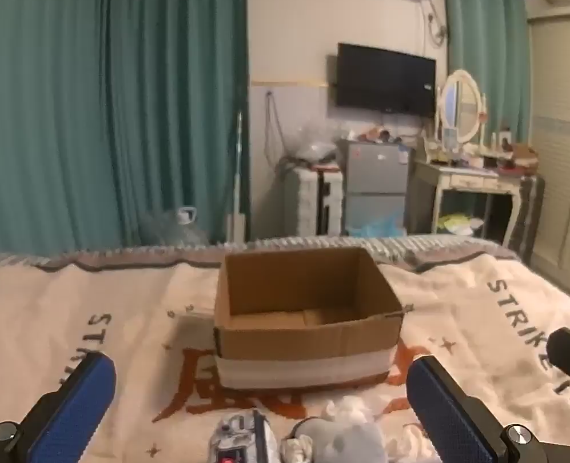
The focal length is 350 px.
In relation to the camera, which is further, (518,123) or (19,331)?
(518,123)

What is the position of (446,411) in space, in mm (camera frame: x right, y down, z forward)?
(47, 50, 84)

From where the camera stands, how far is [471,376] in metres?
0.418

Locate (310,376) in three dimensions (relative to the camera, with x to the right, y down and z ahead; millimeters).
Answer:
(31, 168, 385)

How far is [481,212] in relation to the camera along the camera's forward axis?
243.1 cm

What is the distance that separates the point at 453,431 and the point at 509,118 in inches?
117.71

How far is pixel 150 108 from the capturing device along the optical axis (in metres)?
2.087

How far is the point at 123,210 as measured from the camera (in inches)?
87.14

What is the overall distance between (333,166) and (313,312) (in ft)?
4.957

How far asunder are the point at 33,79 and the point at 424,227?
235.4 cm

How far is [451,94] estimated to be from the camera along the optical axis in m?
2.196

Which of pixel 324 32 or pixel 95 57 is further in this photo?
pixel 324 32

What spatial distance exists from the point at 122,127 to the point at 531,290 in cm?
228.0

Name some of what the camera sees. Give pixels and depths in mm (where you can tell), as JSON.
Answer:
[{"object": "blanket", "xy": [461, 308], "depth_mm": 547}, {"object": "cardboard box", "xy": [307, 319]}]

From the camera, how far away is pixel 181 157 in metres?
2.243

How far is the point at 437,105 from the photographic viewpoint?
221.3cm

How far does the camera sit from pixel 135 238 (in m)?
2.315

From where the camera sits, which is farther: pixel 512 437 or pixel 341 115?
pixel 341 115
